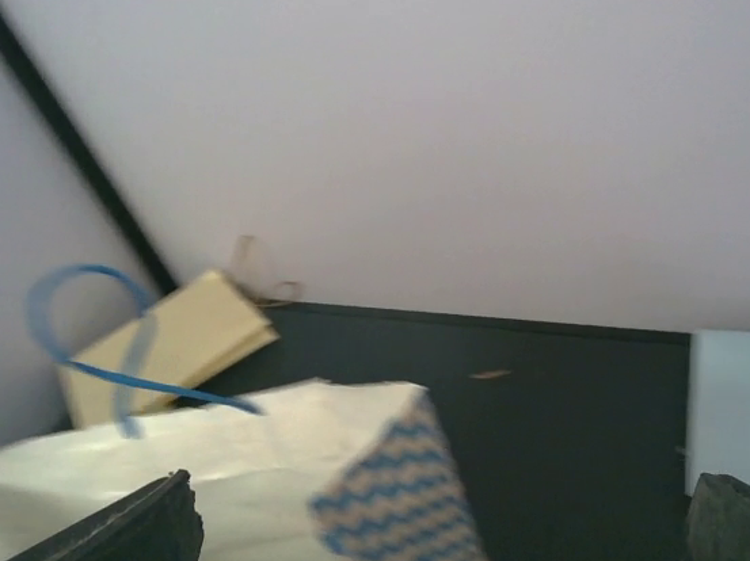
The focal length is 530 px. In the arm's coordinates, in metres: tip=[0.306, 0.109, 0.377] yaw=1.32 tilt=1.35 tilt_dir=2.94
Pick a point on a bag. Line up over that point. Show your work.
Bag: at (273, 508)
Where the gripper would land: below the picture
Gap right in the picture ≈ -0.138 m
Gap up in the picture ≈ 0.120 m
Picture right, in the arm's axes = (cos(yaw), sin(yaw)) = (cos(1.32), sin(1.32)) = (0.248, 0.969)
Picture up, in the arm's axes = (-sin(yaw), cos(yaw)) = (-0.969, 0.248)
Move = gap right × picture right + gap up × picture up = -0.138 × (0.248, 0.969) + 0.120 × (-0.969, 0.248) = (-0.151, -0.104) m
New position = tip + move = (0.306, 0.109) + (-0.151, -0.104) = (0.155, 0.005) m
Length of the move = √((-0.151)² + (-0.104)²) = 0.183 m
Lined up before the move (within 0.02 m)? 0.183 ≥ 0.02, so no
